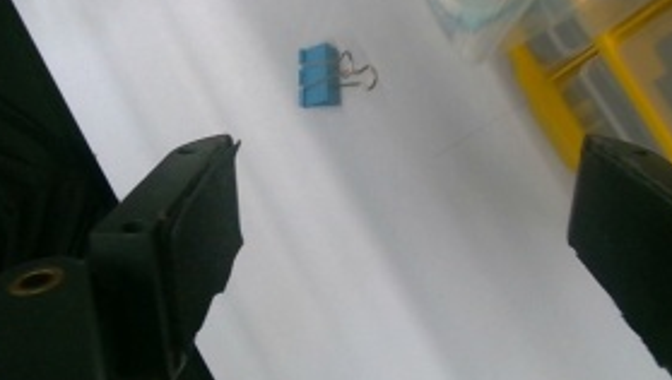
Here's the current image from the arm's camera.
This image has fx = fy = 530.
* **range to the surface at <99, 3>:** 388 mm
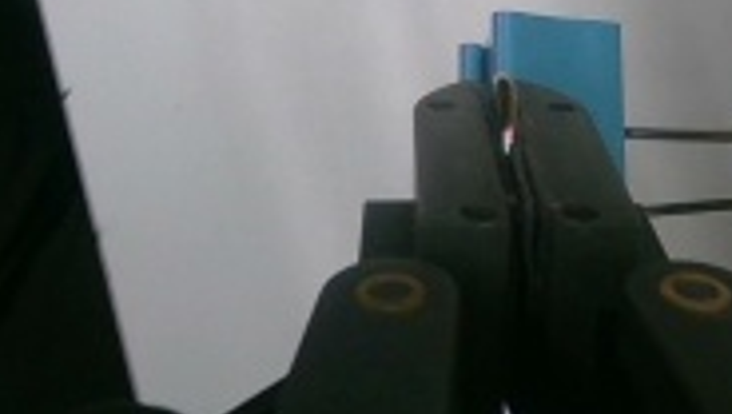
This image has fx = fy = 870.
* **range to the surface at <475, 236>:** 84 mm
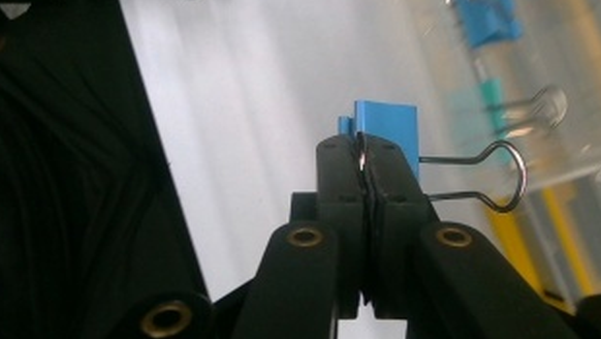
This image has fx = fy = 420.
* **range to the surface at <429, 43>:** 434 mm
